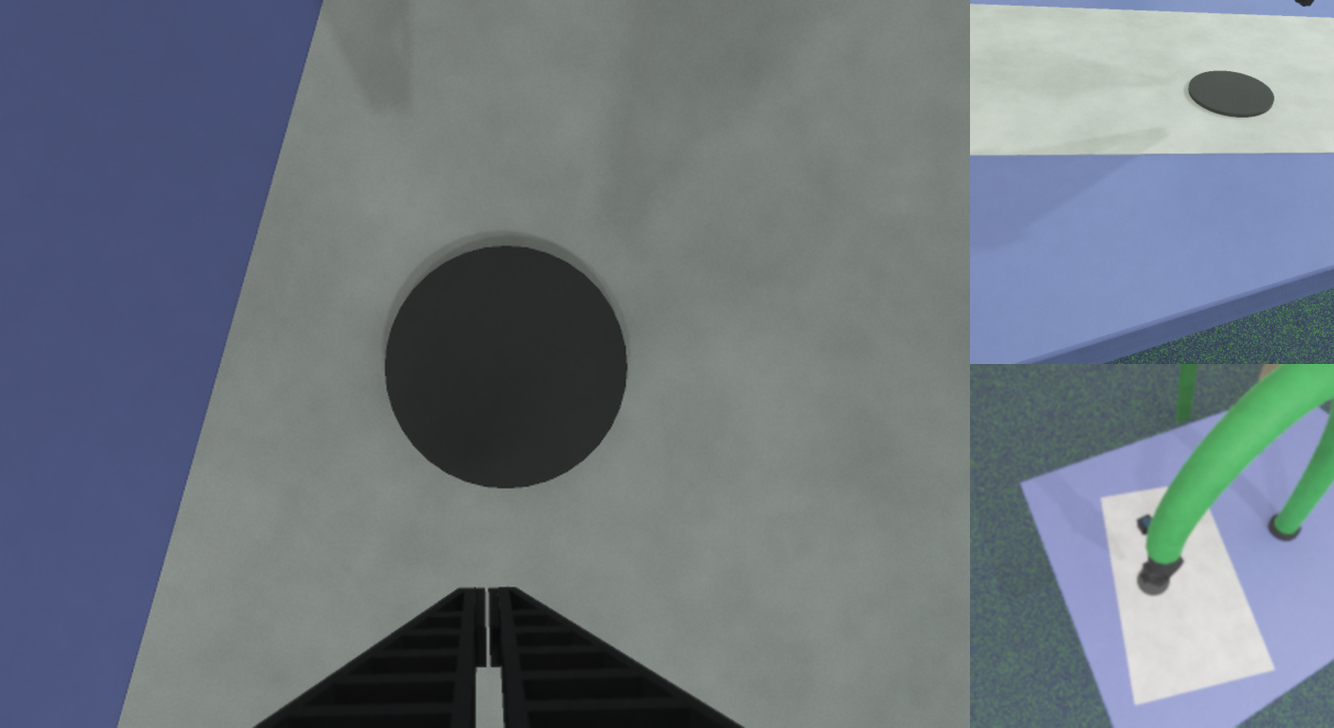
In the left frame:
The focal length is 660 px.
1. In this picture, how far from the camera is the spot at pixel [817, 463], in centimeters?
25.2 cm
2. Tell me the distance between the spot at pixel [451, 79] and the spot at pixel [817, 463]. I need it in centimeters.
20.0 cm
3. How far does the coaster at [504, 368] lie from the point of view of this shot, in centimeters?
24.4 cm
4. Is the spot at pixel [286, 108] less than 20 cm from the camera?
no
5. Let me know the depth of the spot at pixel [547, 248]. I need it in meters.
0.247 m
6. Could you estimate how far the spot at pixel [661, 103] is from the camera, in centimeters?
24.7 cm
